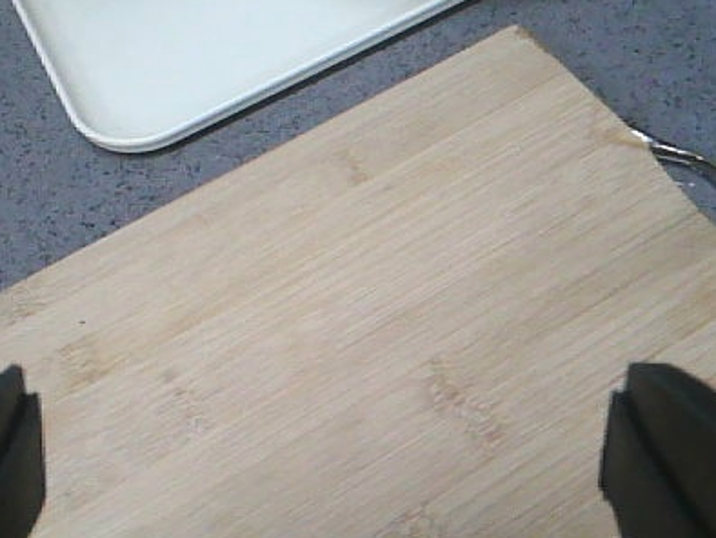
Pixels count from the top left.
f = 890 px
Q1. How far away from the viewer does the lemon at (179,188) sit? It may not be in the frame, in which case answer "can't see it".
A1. can't see it

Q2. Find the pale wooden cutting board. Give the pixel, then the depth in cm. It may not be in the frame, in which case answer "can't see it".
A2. (353,402), 29.7 centimeters

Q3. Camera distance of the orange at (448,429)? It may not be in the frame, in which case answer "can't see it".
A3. can't see it

